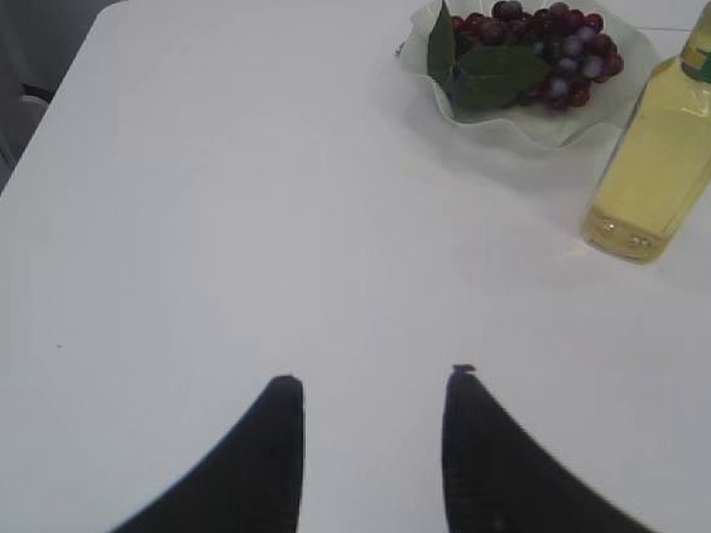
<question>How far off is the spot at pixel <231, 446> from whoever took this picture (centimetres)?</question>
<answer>I'd estimate 9.1 cm.</answer>
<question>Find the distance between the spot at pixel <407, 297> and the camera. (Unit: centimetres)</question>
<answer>42.6 cm, roughly.</answer>
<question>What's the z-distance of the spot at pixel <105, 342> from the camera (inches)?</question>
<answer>It's 15.7 in away.</answer>
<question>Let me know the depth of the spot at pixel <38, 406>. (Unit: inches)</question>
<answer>Looks like 14.7 in.</answer>
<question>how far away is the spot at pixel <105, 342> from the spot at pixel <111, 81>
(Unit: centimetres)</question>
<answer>I get 27.4 cm.</answer>
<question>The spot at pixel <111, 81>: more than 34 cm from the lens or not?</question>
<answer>Yes.</answer>
